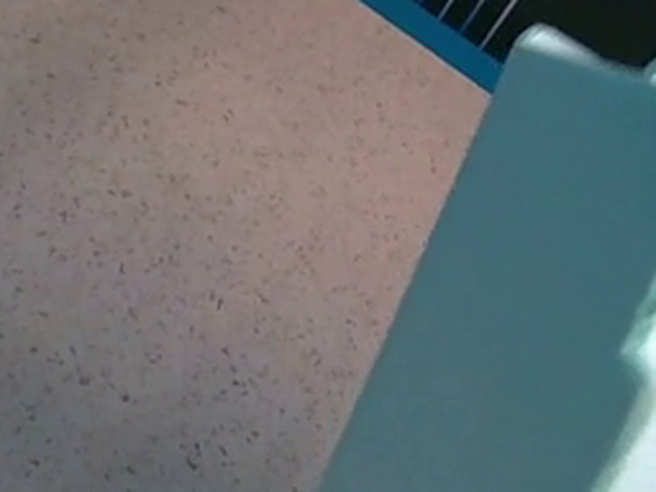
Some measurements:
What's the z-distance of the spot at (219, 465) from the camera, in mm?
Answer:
Measured from the camera, the spot at (219, 465) is 381 mm away.
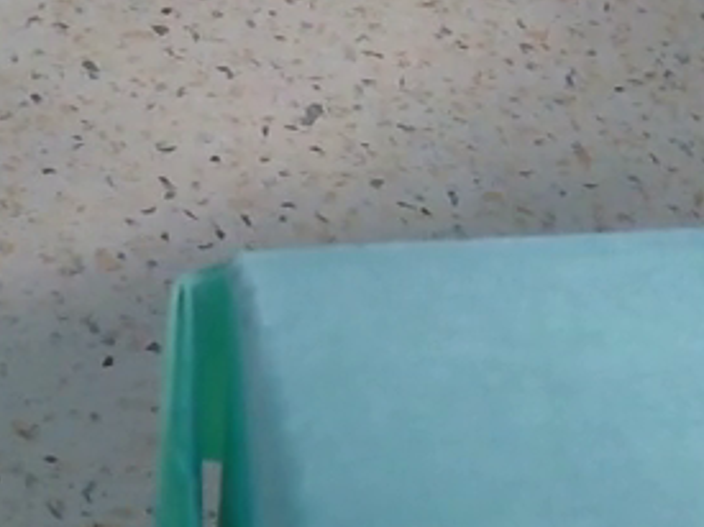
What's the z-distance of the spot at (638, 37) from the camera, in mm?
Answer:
Measured from the camera, the spot at (638, 37) is 261 mm away.
